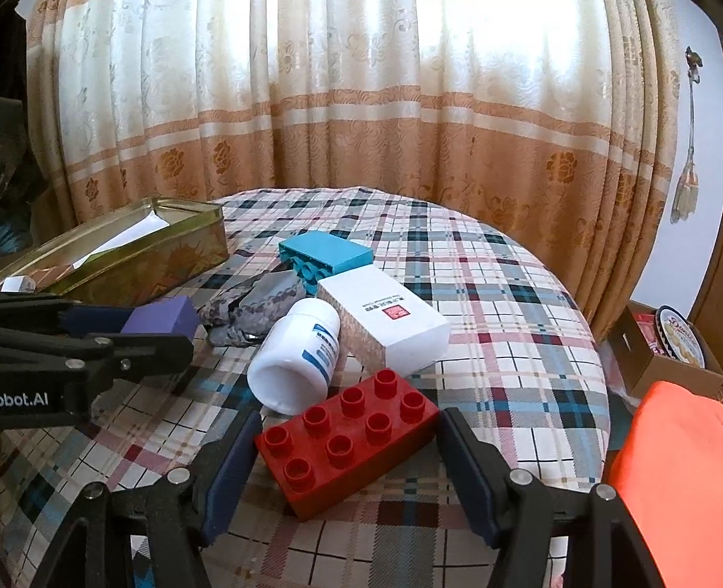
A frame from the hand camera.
Operator: So is point 206,409 further from the camera than 32 centimetres, would you say?
A. Yes
B. No
Robot: B.
Operator: Guess how far point 418,368 is from the lens.
A. 5.3 centimetres
B. 3.1 centimetres
C. 9.1 centimetres
D. 15.4 centimetres
Robot: D.
Operator: From this vantage point, how far off is point 465,249?
A. 28.3 centimetres
B. 56.9 centimetres
C. 114.2 centimetres
Robot: A.
Operator: How much distance separates the camera from point 423,132?
A. 55.1 centimetres
B. 18.9 centimetres
C. 32.2 centimetres
D. 94.1 centimetres
Robot: A.
Operator: Point 400,492 is how far from point 586,481?
A. 12.1 centimetres
B. 8.0 centimetres
C. 18.1 centimetres
D. 27.1 centimetres
Robot: B.
Operator: Distance of point 391,475 from the lens?
A. 10.2 centimetres
B. 18.6 centimetres
C. 5.6 centimetres
D. 3.0 centimetres
Robot: A.
